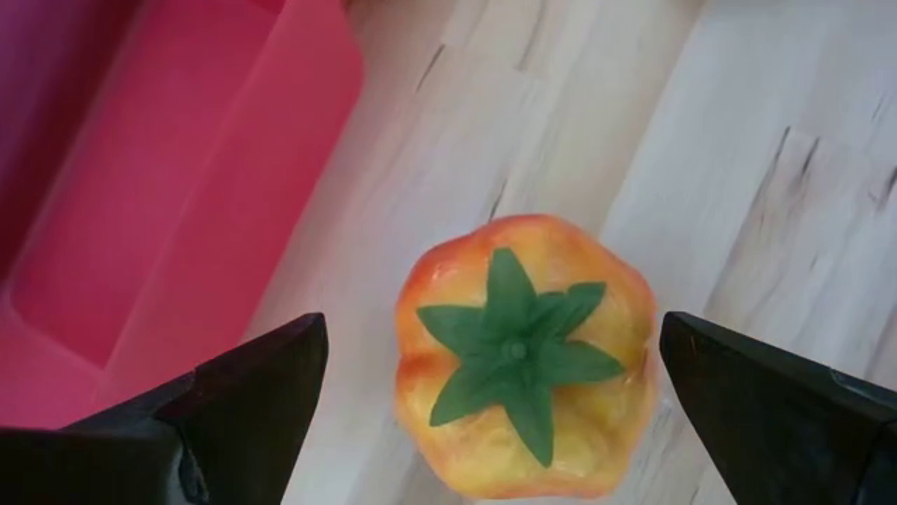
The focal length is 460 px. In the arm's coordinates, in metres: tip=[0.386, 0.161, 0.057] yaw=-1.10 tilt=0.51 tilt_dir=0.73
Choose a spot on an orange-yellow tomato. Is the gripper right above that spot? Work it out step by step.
Orange-yellow tomato: pixel (522, 357)
Where the gripper would land: (494, 336)
Offset right in the image ~ 0.007 m
Offset up in the image ~ -0.005 m
Image right, in the arm's axes = (cos(yaw), sin(yaw)) = (cos(-1.10), sin(-1.10)) = (0.454, -0.891)
Image up, in the arm's axes = (-sin(yaw), cos(yaw)) = (0.891, 0.454)
Move = offset right * image right + offset up * image up = 0.007 * (0.454, -0.891) + (-0.005) * (0.891, 0.454) = (-0.001, -0.009) m
Goal = tip + move = (0.386, 0.161) + (-0.001, -0.009) = (0.385, 0.152) m
Distance to move = sqrt((-0.001)**2 + (-0.009)**2) = 0.009 m
Lined up (within 0.02 m)? 0.009 < 0.02, so yes
